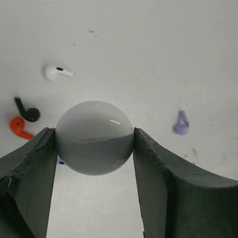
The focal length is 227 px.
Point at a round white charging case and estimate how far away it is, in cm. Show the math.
Position in the image: (95, 124)
Opposite edges: (94, 101), (94, 175)
Size in the image = 175 - 101 = 74 px
True size ≈ 4.6 cm
Depth = focal length × true size / size in the image = 227 × 4.6 / 74 = 14.1 cm
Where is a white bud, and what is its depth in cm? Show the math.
Position in the image: (57, 71)
Opposite edges: (43, 72), (72, 72)
Size in the image = 72 - 43 = 29 px
True size ≈ 3.2 cm
Depth = focal length × true size / size in the image = 227 × 3.2 / 29 = 25.0 cm
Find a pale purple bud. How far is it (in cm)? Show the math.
Position in the image: (181, 123)
Opposite edges: (178, 134), (185, 114)
Size in the image = √((185 - 178)² + (134 - 114)²) = 21 px
True size ≈ 2.9 cm
Depth = focal length × true size / size in the image = 227 × 2.9 / 21 = 31.3 cm
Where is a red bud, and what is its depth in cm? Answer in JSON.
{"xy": [18, 127], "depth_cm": 23.1}
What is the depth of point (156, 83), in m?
0.30
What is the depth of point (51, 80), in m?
0.25
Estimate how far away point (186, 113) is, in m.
0.31
